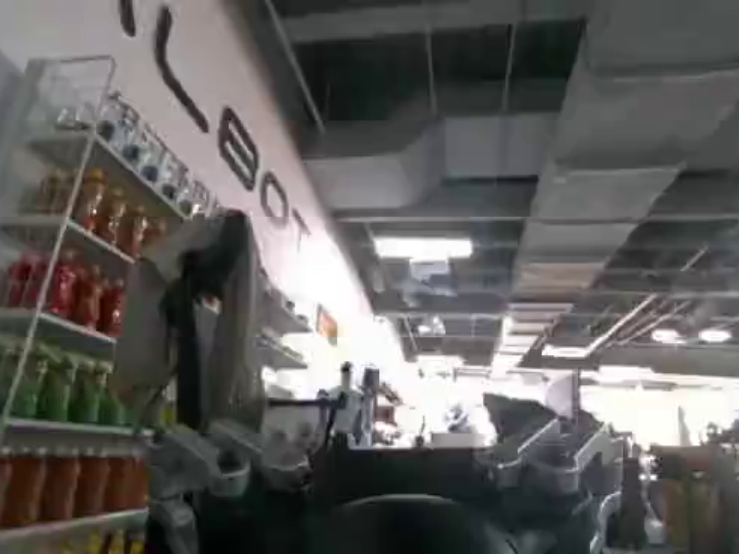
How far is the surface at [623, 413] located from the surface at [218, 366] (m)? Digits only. 6.83
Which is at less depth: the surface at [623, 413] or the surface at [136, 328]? surface at [136, 328]
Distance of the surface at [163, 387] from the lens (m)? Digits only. 1.24
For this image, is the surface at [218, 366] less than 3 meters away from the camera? yes
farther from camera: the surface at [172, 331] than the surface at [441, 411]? no
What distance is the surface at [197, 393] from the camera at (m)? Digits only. 1.20
